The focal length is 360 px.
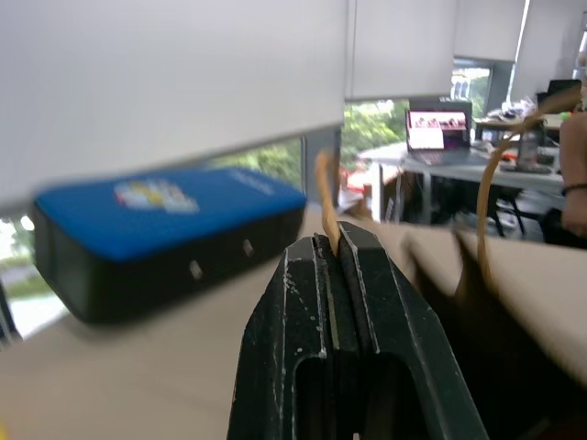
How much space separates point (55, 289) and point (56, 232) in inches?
3.17

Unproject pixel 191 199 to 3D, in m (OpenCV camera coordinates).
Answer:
(-0.133, -0.029, 0.470)

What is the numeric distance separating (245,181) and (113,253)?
0.870 feet

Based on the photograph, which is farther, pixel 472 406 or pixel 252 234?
pixel 252 234

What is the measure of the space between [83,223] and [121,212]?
0.045 m

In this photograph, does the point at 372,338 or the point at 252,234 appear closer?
the point at 372,338

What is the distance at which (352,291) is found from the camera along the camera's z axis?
0.224 ft

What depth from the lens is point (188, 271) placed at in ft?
1.377

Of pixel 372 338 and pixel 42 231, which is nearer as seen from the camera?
pixel 372 338

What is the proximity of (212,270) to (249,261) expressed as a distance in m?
0.069

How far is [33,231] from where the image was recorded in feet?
1.369

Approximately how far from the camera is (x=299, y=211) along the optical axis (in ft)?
1.841

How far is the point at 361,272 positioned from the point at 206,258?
15.23 inches

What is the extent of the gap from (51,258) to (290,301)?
0.427 meters

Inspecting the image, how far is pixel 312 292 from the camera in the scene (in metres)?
0.067

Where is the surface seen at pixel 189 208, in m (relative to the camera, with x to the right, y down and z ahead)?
(-0.128, -0.016, 0.444)

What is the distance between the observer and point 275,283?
7.2cm

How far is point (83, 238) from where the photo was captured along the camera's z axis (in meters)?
0.349

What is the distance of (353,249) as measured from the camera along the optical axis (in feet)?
0.243

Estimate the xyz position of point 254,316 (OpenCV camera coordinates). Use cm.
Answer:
(-0.7, 1.8, 6.7)

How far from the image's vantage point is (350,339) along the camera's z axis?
2.40 inches
